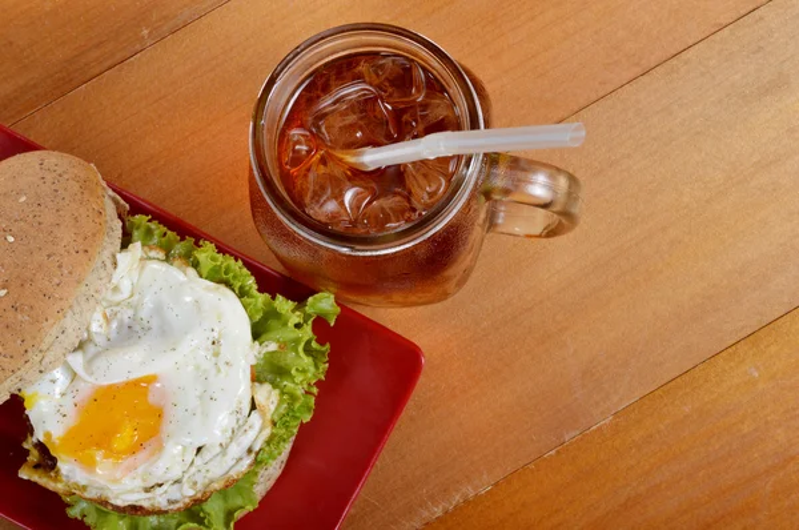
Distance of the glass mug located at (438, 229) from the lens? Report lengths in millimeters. 466 millimetres
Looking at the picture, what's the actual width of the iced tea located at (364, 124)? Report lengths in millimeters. 62 millimetres
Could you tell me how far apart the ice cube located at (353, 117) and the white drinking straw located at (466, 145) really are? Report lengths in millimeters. 57 millimetres
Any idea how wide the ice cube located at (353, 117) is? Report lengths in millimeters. 29 millimetres
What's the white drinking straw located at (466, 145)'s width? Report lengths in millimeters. 7 millimetres
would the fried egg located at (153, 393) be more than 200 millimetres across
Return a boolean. false
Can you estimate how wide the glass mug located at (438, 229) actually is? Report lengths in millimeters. 109 millimetres
